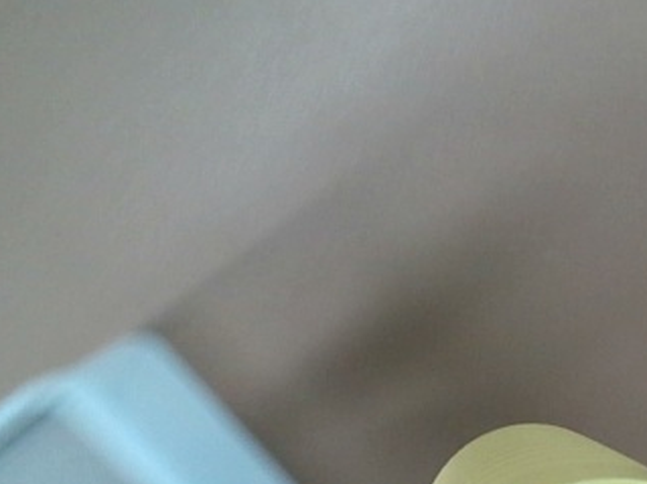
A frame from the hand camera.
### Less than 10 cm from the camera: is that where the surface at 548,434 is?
No

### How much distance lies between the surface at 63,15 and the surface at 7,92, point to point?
Roughly 3.6 cm in a straight line.

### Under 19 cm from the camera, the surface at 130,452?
No

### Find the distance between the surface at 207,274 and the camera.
The depth is 33.4 cm.

